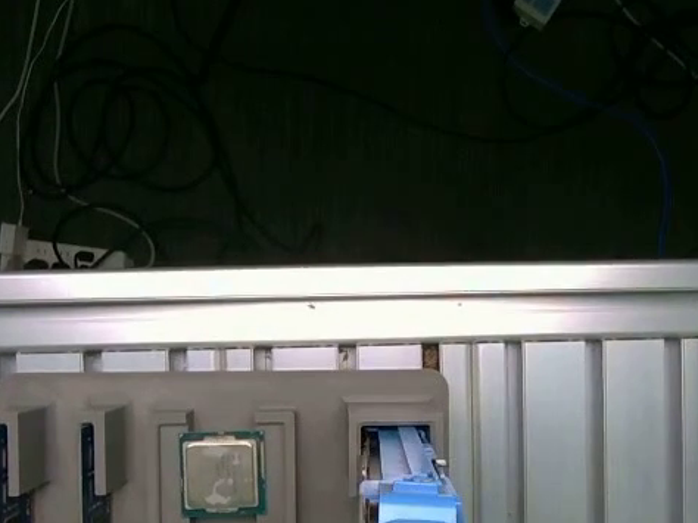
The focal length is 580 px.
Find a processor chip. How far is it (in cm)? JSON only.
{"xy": [221, 464], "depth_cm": 25.4}
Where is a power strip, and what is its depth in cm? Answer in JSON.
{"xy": [18, 252], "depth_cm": 107.4}
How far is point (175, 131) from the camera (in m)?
1.10
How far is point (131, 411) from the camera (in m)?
0.26
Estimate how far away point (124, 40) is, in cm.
109.7
